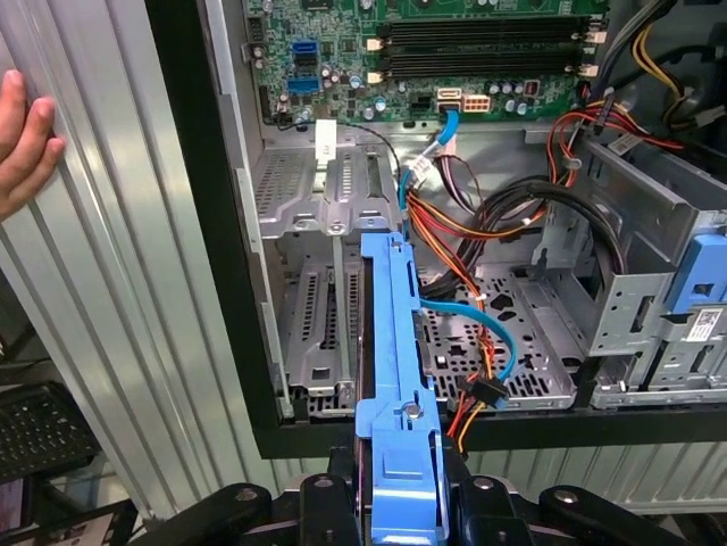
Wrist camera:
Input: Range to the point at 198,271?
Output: around 0.438 meters
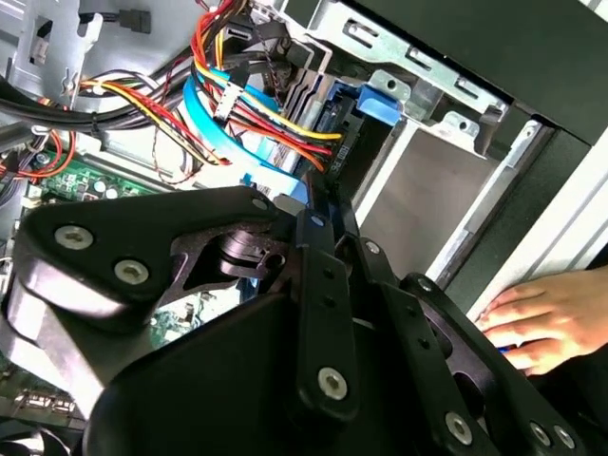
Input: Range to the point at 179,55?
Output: around 0.265 meters
